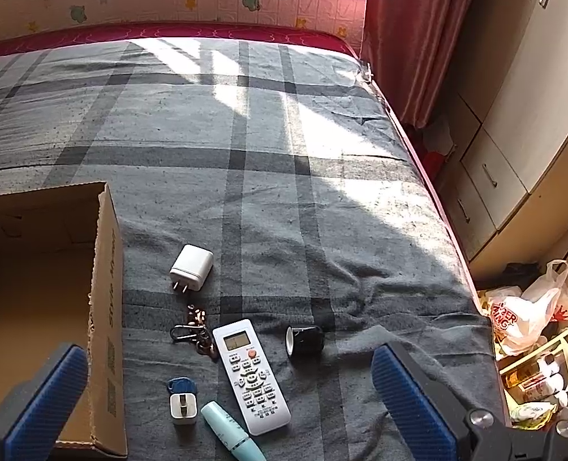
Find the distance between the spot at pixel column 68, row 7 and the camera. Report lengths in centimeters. Approx. 98.6 centimeters
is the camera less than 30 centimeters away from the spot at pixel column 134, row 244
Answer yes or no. No
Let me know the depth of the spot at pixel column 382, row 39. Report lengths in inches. Approx. 44.1 inches
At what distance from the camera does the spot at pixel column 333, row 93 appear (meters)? Approx. 0.812 meters
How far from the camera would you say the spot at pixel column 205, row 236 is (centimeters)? Approx. 48.4 centimeters
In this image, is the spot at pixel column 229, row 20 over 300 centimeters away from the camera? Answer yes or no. No
